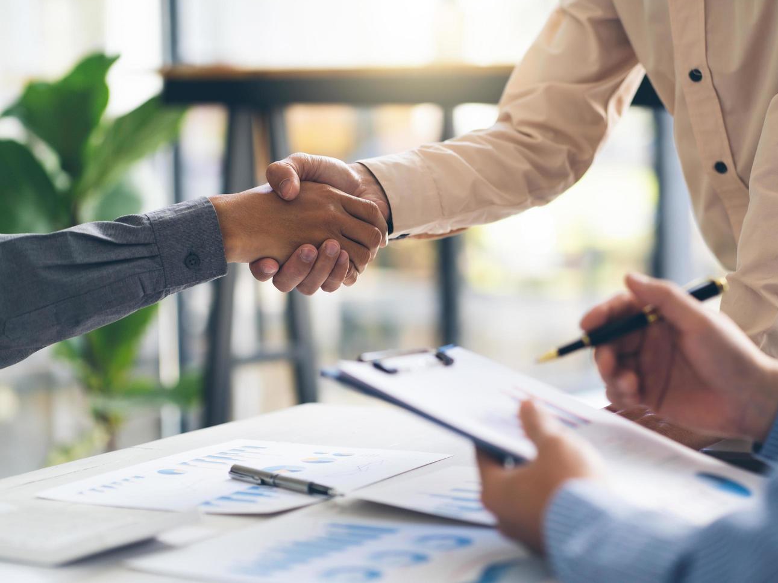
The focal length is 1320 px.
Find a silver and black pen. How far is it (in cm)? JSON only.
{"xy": [280, 481], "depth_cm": 97.0}
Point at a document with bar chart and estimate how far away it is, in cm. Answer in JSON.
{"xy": [229, 492], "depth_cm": 96.5}
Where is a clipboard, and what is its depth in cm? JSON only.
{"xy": [501, 431], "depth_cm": 86.7}
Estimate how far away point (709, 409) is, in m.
0.92
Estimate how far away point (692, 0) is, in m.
1.30
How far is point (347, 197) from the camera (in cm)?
144.9
